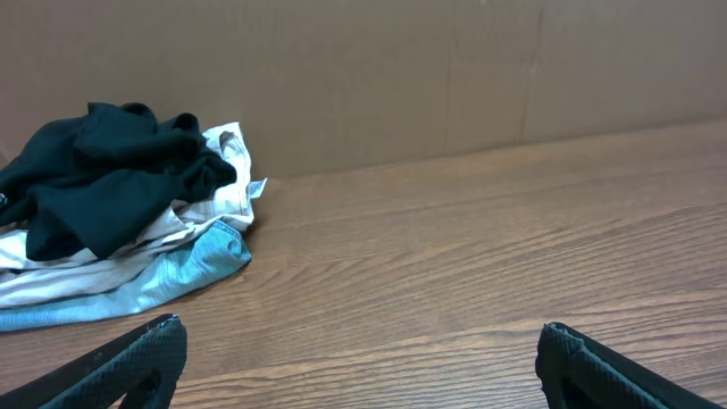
Question: In the approach direction, what's the distance between the fingertips and the blue fabric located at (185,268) (cm)? Roughly is fine.
Answer: The blue fabric lies ahead of the gripper tips, along the gripper axis, by 23 cm.

Question: The black garment located at (107,164) is on the left or the right of the end effector?
Answer: To grasp the black garment located at (107,164), the jaws have to slide left.

Question: I need to line up with the blue fabric. How far sideways (cm)? Roughly is fine.
Answer: The side offset from the fingertips to the blue fabric works out to 18 cm to the left.

Question: Tell me the distance from the viewpoint to the black garment located at (107,164). [cm] Roughly is fine.
Answer: The distance from the camera to the black garment located at (107,164) is 35 cm.

